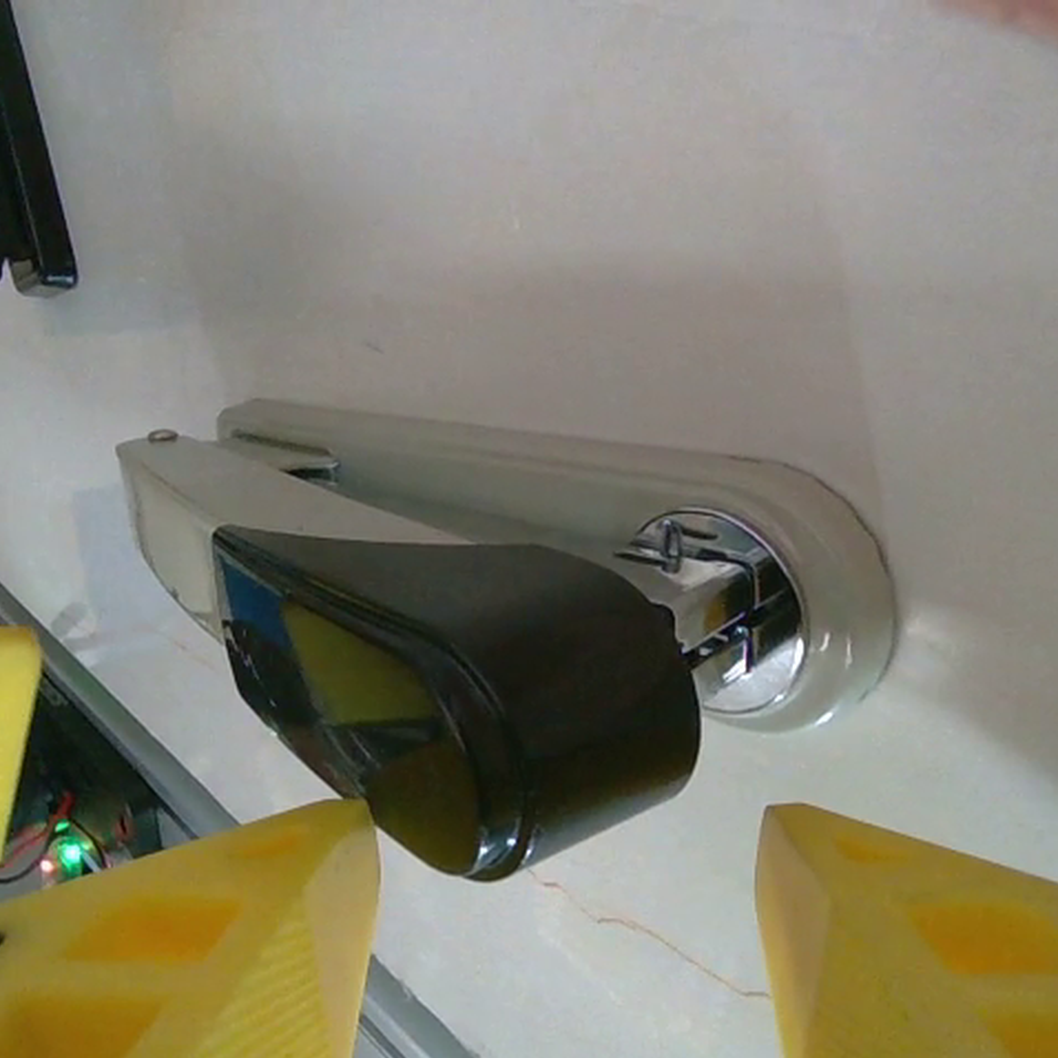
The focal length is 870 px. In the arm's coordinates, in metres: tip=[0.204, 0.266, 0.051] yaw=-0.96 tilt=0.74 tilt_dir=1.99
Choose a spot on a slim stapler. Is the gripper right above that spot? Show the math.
Slim stapler: at (521, 474)
Where the gripper would land: (744, 712)
Offset right in the picture ≈ -0.045 m
Offset up in the picture ≈ 0.024 m
Picture right, in the arm's axes = (cos(yaw), sin(yaw)) = (cos(-0.96), sin(-0.96)) = (0.574, -0.819)
Picture up, in the arm's axes = (-sin(yaw), cos(yaw)) = (0.819, 0.574)
Move = offset right · picture right + offset up · picture up = -0.045 · (0.574, -0.819) + 0.024 · (0.819, 0.574) = (-0.006, 0.051) m
New position = tip + move = (0.204, 0.266) + (-0.006, 0.051) = (0.198, 0.317) m
Distance to move = √((-0.006)² + 0.051²) = 0.051 m
Lined up (within 0.02 m)? 0.051 ≥ 0.02, so no
